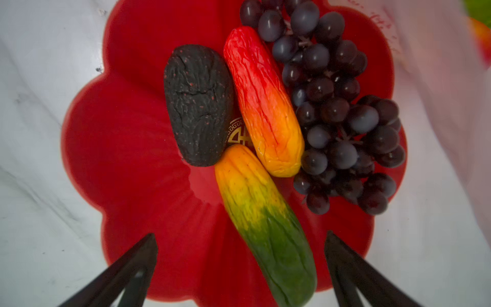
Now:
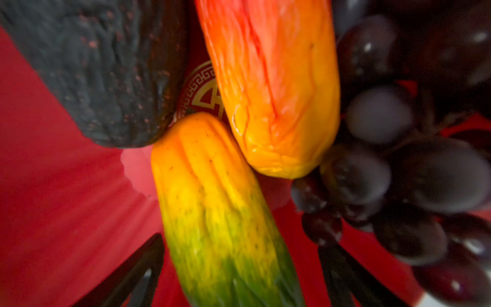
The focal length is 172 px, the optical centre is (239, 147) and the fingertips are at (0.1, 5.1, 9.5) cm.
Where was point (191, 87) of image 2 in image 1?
[226, 133]
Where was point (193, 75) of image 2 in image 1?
[227, 127]
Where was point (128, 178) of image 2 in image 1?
[192, 190]
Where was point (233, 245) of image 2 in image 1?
[265, 200]
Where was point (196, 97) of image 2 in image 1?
[230, 138]
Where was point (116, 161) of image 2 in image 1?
[187, 180]
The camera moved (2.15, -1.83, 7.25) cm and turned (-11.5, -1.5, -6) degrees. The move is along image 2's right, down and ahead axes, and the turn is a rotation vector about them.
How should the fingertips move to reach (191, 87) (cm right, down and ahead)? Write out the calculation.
Match in image 1: (226, 133)
Lens distortion: small
Corrected for the turn = (226, 133) rotated by (11.5, 1.5, 6) degrees = (234, 96)
Shift in x = 234 - 191 = 43 px
Pixels from centre = 234 - 239 = -5 px
Depth = (focal length · move right - pixels from centre · move ahead) / shift = (172 · 2.15 - (-5) · 7.25) / 43 = (369.8 - (-36.25)) / 43 = 406.05 / 43 = 9.4 cm
Right of the camera ≈ -2.7 cm
Down from the camera ≈ -3.1 cm
From the fingertips = (right, down, depth) - fingertips = (-2.7, -3.1, 9.4) - (0.1, 5.1, 9.5) = (-2.8, -8.2, -0.1) cm
Is that point where the fingertips would close? no
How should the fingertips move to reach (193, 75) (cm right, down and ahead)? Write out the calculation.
Match in image 1: (227, 127)
Lens distortion: small
Corrected for the turn = (227, 127) rotated by (11.5, 1.5, 6) degrees = (235, 90)
Shift in x = 235 - 193 = 42 px
Pixels from centre = 235 - 239 = -4 px
Depth = (focal length · move right - pixels from centre · move ahead) / shift = (172 · 2.15 - (-4) · 7.25) / 42 = (369.8 - (-29)) / 42 = 398.8 / 42 = 9.5 cm
Right of the camera ≈ -2.6 cm
Down from the camera ≈ -3.7 cm
From the fingertips = (right, down, depth) - fingertips = (-2.6, -3.7, 9.5) - (0.1, 5.1, 9.5) = (-2.7, -8.8, 0.0) cm
Is that point where the fingertips would close? no
